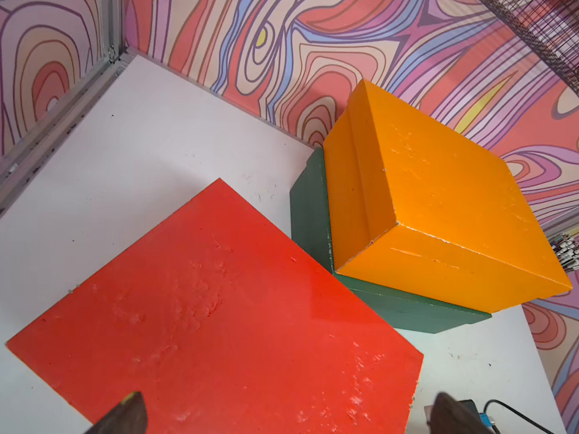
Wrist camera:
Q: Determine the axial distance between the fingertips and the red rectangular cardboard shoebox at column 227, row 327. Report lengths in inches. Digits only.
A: 5.9
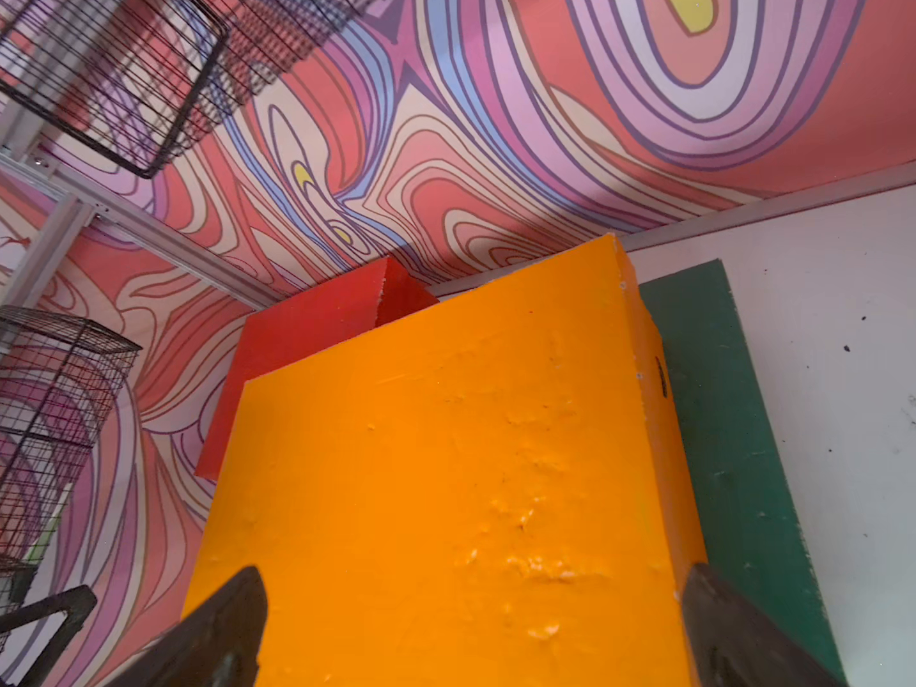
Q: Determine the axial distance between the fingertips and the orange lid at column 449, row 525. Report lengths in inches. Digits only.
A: 3.5
